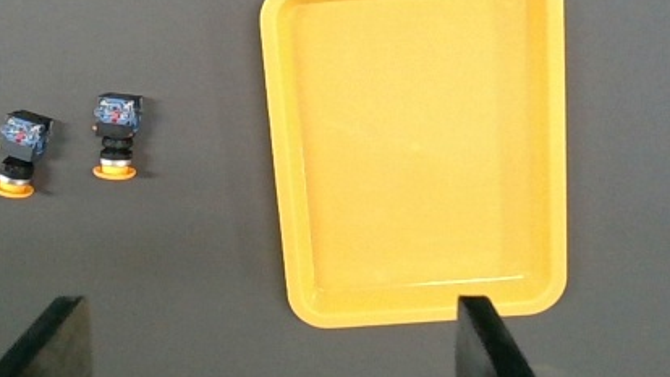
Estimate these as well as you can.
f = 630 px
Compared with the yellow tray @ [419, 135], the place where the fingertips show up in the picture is lower.
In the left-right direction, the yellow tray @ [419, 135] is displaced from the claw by 13 centimetres right.
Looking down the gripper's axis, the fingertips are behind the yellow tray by 43 centimetres.
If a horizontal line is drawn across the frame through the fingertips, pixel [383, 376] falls below it.
